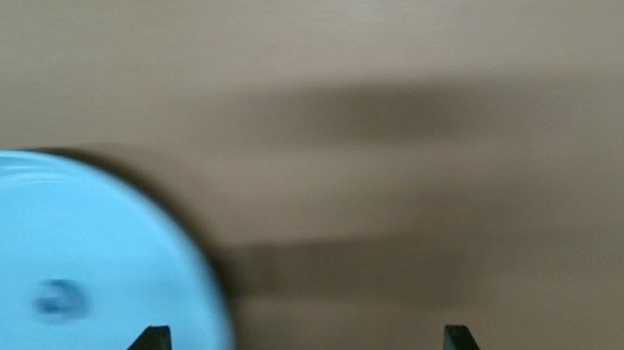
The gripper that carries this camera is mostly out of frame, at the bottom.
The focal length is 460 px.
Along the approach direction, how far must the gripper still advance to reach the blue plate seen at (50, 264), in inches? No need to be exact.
3 in
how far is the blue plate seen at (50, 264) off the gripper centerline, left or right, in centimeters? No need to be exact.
15 cm left
